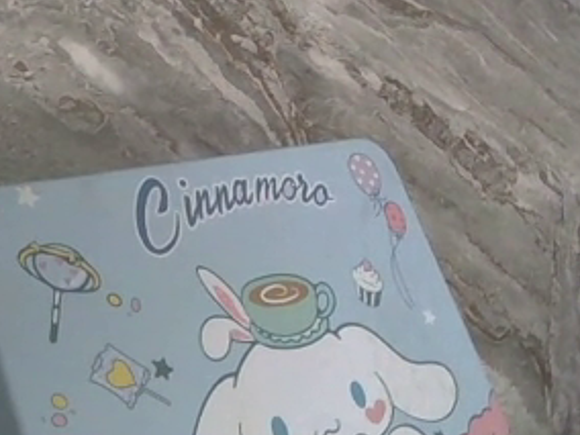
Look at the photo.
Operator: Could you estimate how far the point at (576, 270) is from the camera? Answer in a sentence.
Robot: The point at (576, 270) sits 0.530 m from the camera.
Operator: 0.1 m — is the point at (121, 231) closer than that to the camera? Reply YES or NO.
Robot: NO
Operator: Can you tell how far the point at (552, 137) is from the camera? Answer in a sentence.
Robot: The camera sees the point at (552, 137) at a depth of 0.586 m.
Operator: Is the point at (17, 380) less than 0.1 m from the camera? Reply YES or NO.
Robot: NO
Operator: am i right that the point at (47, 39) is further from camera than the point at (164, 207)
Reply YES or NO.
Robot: YES
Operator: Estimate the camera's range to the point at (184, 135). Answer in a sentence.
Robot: Measured from the camera, the point at (184, 135) is 0.352 m away.
